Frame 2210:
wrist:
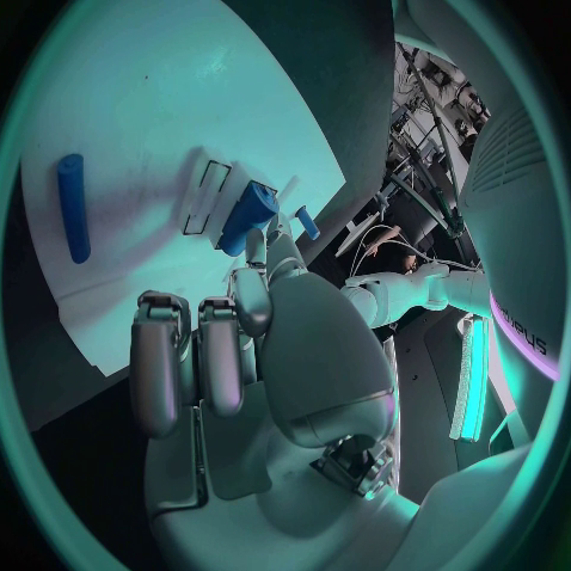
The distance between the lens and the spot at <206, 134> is 7.6 cm.
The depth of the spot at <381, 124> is 19.1 cm.
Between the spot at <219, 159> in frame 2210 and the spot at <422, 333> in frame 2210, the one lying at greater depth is the spot at <422, 333> in frame 2210.
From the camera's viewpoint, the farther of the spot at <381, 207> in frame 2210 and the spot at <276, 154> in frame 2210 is the spot at <381, 207> in frame 2210.
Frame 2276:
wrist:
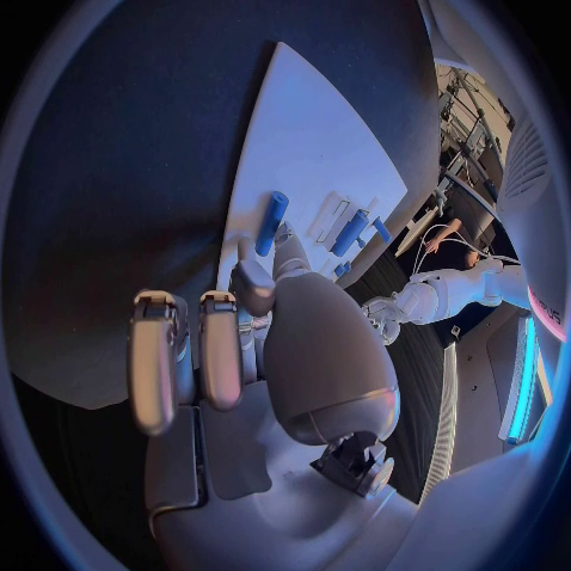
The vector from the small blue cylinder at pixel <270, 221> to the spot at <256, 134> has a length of 5.6 cm.
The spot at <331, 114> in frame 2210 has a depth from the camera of 12.7 cm.
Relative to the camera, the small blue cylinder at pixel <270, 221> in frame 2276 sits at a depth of 12.6 cm.
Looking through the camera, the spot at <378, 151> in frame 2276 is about 14.6 cm away.
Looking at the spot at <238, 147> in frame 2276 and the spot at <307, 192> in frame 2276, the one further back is the spot at <307, 192> in frame 2276.
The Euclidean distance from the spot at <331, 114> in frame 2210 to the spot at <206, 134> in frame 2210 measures 13.0 cm.
